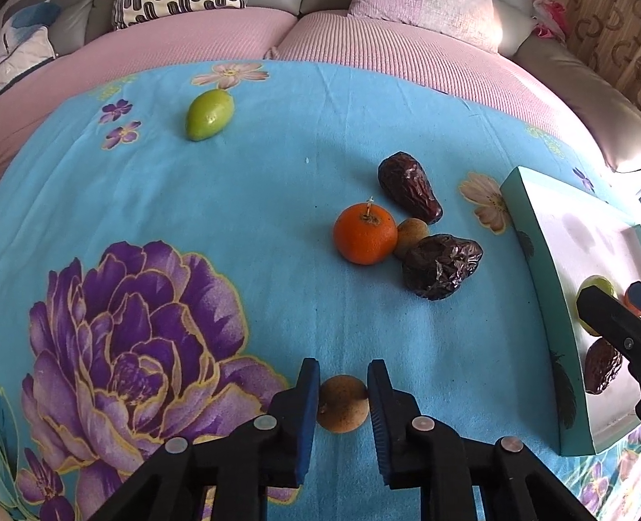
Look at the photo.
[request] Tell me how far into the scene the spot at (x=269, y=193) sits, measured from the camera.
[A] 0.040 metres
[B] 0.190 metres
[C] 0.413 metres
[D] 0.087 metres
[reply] B
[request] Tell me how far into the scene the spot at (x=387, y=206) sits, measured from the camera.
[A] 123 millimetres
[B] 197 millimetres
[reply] B
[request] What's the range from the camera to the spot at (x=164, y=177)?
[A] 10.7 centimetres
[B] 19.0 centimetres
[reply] B
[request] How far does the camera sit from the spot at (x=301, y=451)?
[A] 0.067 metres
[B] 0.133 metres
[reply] A
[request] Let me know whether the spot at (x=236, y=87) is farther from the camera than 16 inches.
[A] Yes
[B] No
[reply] B
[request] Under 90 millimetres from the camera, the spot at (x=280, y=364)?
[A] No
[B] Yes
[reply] A
